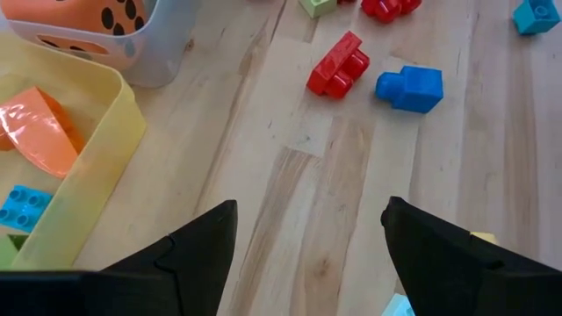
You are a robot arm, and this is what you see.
Query: Sweeping your eyes across from the right edge, would the small light-blue block seen at (536,14) be seen before or after the midpoint?
Result: before
Query: Which way would a fan aimed from the blue block seen at (26,203) at the small light-blue block seen at (536,14) push the air, right or left as seen by the camera?
Result: right
Query: Moving the red block seen at (340,68) only sideways to close the gap with the blue block seen at (26,203), does it go right or left?
Result: left
